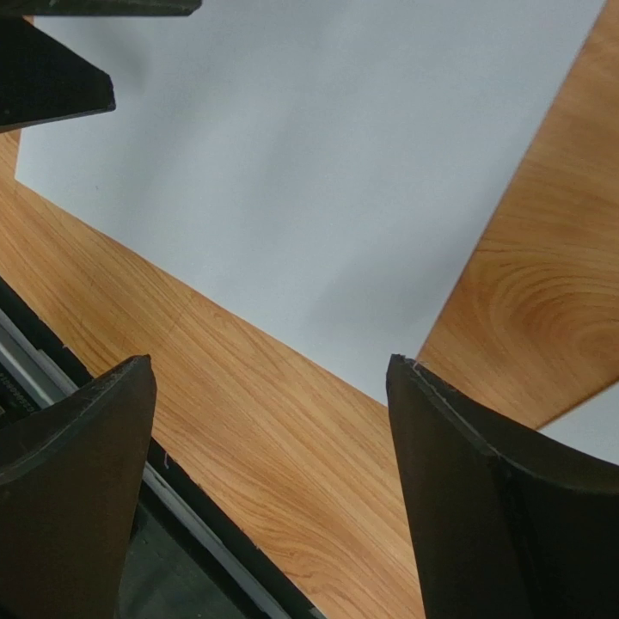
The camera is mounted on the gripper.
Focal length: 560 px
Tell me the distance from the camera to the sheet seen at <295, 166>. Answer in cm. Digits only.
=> 20.0
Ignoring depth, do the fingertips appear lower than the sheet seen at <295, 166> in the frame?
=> yes
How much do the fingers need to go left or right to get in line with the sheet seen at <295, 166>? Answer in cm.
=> right by 0.9
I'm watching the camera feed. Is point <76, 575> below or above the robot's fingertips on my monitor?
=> below
